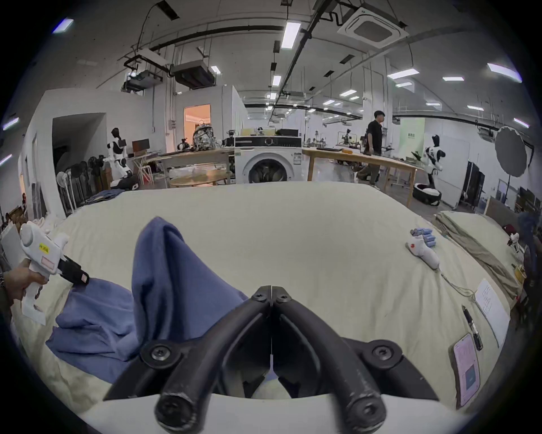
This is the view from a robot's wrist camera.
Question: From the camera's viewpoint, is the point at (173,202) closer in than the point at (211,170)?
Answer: Yes.

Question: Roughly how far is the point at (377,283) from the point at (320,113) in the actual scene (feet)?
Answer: 27.3 feet.

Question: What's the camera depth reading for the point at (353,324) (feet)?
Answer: 0.7 feet.

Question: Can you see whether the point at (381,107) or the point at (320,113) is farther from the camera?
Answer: The point at (320,113).

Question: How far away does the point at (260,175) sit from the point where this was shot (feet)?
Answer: 4.9 feet.

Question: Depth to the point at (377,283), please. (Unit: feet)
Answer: 0.9 feet.

